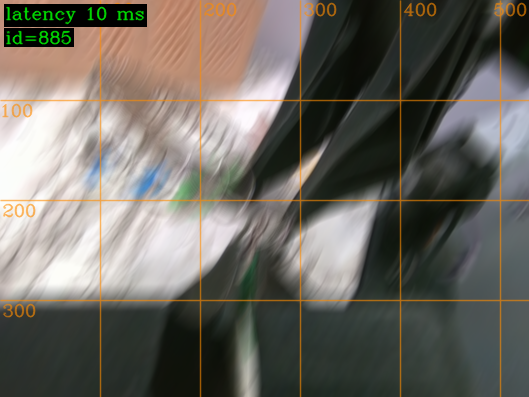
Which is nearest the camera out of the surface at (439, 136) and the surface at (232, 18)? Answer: surface at (232, 18)
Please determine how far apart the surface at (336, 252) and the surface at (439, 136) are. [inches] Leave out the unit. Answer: 17.0
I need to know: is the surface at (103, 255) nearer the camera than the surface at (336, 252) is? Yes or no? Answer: Yes
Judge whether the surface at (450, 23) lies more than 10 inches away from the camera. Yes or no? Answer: No
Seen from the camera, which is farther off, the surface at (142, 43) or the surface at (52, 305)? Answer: surface at (142, 43)
